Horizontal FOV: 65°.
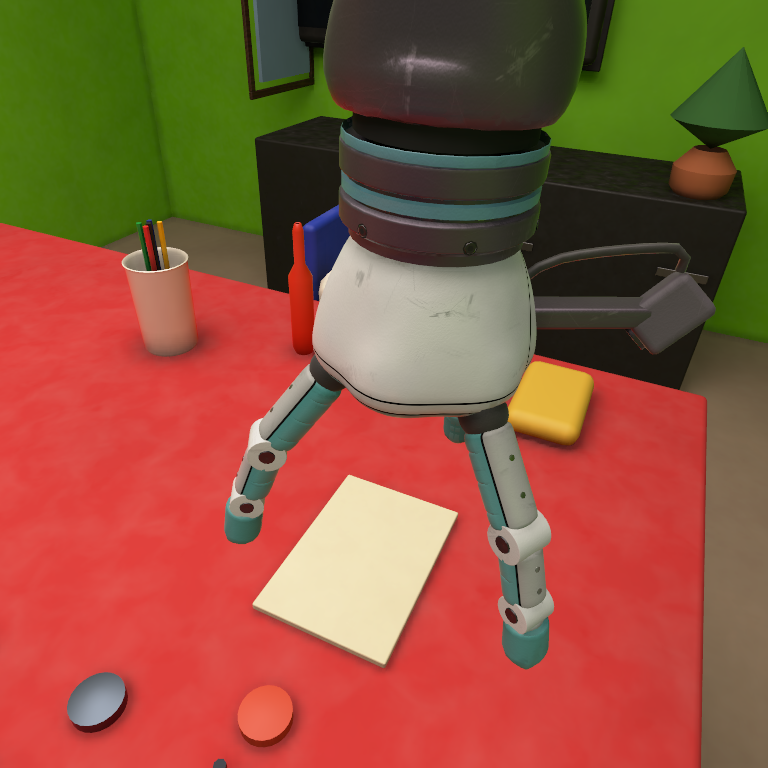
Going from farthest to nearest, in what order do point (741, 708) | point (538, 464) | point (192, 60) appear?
1. point (192, 60)
2. point (741, 708)
3. point (538, 464)

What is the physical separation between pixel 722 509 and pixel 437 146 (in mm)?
1928

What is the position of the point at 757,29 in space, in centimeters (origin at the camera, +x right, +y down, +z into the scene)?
(129.2, -122.7, 206.7)

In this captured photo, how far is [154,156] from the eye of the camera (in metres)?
3.38

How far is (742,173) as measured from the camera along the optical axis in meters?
2.30

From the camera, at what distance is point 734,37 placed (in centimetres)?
210.4

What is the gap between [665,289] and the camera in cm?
20.1

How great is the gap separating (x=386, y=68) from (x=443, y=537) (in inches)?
22.09

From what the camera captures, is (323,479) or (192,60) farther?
(192,60)

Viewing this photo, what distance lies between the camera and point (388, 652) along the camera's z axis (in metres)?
0.53

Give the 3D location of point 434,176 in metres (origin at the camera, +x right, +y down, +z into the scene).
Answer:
(0.012, -0.051, 0.147)

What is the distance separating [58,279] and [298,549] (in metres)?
0.84

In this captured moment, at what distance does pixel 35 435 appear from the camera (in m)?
0.77

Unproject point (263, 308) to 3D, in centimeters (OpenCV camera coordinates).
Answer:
(-21.7, -13.6, 107.7)

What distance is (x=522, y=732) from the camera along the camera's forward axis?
0.49 m

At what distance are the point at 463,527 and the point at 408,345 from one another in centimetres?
53.0

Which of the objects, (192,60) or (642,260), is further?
(192,60)

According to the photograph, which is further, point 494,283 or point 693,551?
point 693,551

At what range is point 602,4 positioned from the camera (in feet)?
6.91

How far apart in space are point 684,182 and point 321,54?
68.70 inches

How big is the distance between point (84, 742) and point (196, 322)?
68.5cm

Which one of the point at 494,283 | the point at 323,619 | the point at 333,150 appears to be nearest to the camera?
the point at 494,283

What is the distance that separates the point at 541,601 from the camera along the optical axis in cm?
19.9
